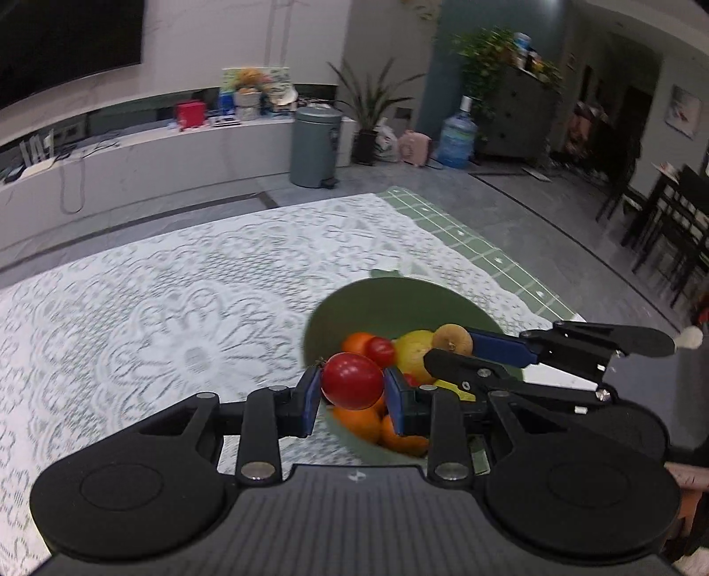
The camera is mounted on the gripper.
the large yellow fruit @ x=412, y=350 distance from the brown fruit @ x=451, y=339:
11.5 cm
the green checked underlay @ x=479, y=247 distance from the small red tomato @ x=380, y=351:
38.8 cm
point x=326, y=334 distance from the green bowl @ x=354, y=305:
4.3 cm
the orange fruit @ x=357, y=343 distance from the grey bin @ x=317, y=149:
144.7 cm
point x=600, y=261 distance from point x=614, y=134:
355.1 cm
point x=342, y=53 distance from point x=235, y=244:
186.0 cm
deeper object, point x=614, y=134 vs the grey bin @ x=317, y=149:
Point x=614, y=134
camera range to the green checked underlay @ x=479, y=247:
59.0 cm
